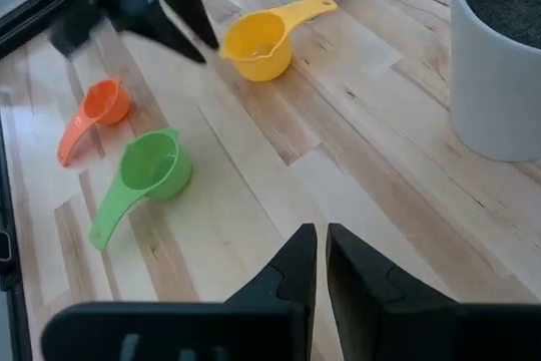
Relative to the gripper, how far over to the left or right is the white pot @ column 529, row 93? 13.0 centimetres to the right
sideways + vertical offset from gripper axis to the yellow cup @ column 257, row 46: 5.3 centimetres to the left, 7.0 centimetres up
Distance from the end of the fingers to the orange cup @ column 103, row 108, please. around 42.1 centimetres
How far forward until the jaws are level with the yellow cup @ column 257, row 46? around 33.6 centimetres
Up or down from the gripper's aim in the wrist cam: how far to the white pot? 3.7 centimetres up
